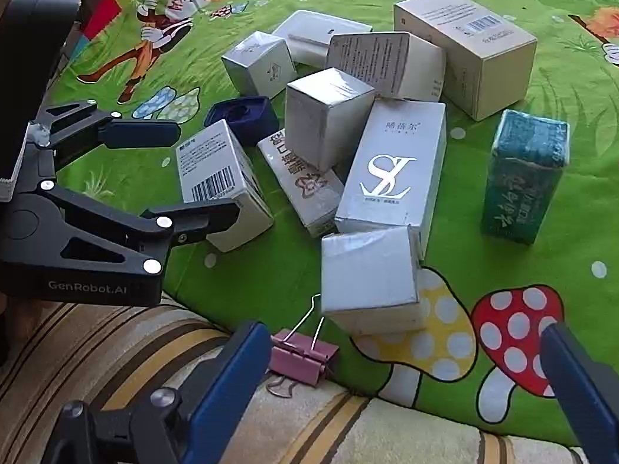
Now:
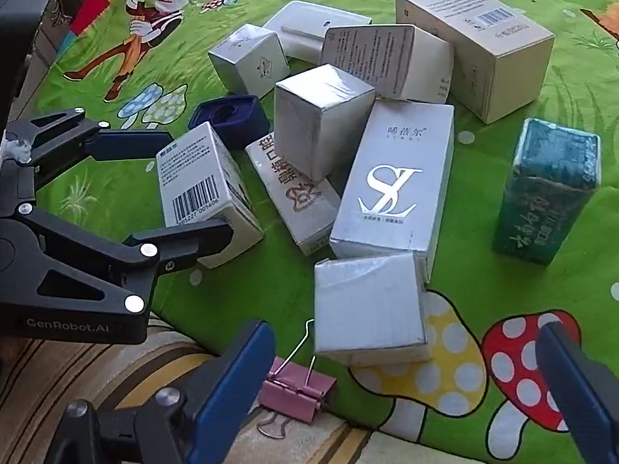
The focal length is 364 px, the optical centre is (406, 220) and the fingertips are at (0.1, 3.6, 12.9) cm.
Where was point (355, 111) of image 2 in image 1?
[358, 110]
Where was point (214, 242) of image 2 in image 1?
[223, 219]
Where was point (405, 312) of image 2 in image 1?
[401, 276]
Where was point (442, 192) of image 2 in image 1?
[435, 178]
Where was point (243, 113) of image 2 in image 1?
[254, 112]
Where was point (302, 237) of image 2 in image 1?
[310, 220]
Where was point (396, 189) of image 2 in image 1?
[393, 175]
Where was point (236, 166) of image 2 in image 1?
[249, 160]
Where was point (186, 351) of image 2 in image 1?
[197, 326]
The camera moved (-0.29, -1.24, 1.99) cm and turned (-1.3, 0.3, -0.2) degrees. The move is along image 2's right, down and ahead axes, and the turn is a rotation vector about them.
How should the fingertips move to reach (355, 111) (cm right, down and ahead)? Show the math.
Match in image 1: (358, 110)
Lens distortion: too large to triangulate
Depth by eye ≈ 16.9 cm
Right of the camera = (x - centre x) × depth / focal length = (355 - 406) × 16.9 / 364 = -2.4 cm
Down from the camera = (y - centre y) × depth / focal length = (111 - 220) × 16.9 / 364 = -5.1 cm
From the fingertips = (right, down, depth) - fingertips = (-2.4, -5.1, 16.9) - (0.1, 3.6, 12.9) = (-2.5, -8.7, 4.0) cm
If I closed now, would that point be between the fingertips? no
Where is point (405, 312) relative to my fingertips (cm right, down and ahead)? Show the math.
Match in image 1: (401, 276)
Lens distortion: small
With the camera's turn undone = (401, 276) rotated by (1.3, -0.3, 0.2) degrees = (399, 268)
Shift in y = 268 - 312 = -44 px
Pixels from centre = 268 - 220 = 48 px
Depth = (focal length × move down - pixels from centre × move ahead) / shift = (364 × (-1.24) - 48 × 1.99) / (-44) = (-451.36 - 95.52) / (-44) = -546.88 / (-44) = 12.4 cm
Right of the camera = (x - centre x) × depth / focal length = (405 - 406) × 12.4 / 364 = 0.0 cm
Down from the camera = (y - centre y) × depth / focal length = (312 - 220) × 12.4 / 364 = 3.1 cm
From the fingertips = (right, down, depth) - fingertips = (0.0, 3.1, 12.4) - (0.1, 3.6, 12.9) = (-0.1, -0.5, -0.5) cm
If I closed now, would that point be between the fingertips? yes
